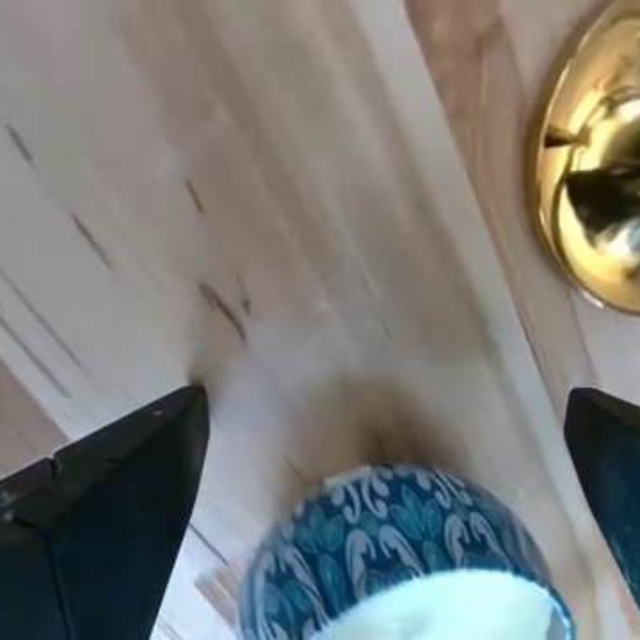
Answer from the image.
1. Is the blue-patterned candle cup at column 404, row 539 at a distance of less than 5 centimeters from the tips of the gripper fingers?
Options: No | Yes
Yes
